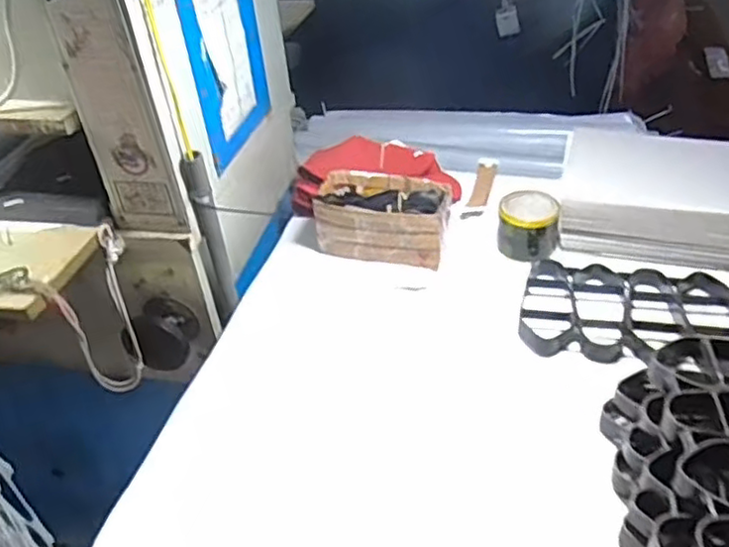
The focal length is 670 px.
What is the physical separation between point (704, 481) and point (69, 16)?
32.17 inches

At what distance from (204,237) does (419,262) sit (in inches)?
12.64

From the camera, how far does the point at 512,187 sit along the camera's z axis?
1.24 meters

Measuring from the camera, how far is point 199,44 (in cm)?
89.2

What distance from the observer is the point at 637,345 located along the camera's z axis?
83.8cm

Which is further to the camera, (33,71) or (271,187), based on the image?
(271,187)

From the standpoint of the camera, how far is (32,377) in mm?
1343

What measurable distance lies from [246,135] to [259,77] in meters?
0.11

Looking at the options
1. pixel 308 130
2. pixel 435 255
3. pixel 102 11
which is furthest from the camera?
pixel 308 130

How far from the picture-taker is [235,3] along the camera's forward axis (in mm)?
998

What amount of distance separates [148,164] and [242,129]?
0.760 ft

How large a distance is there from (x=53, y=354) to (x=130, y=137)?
1.527 ft

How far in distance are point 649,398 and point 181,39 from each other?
27.23 inches

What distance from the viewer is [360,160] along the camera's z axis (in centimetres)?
125.4

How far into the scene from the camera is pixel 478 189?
1272 millimetres

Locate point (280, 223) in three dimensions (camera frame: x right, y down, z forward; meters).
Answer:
(-0.156, -0.093, 1.245)

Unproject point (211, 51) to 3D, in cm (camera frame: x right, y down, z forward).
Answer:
(-21.2, -30.9, 92.9)

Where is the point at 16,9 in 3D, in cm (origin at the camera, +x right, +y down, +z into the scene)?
(-39.6, -30.1, 76.7)

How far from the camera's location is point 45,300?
31.33 inches

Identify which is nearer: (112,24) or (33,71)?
(112,24)

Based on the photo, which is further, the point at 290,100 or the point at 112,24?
the point at 290,100

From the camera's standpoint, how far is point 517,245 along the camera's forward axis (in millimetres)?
1036

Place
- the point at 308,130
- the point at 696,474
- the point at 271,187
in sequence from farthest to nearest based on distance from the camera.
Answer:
1. the point at 308,130
2. the point at 271,187
3. the point at 696,474
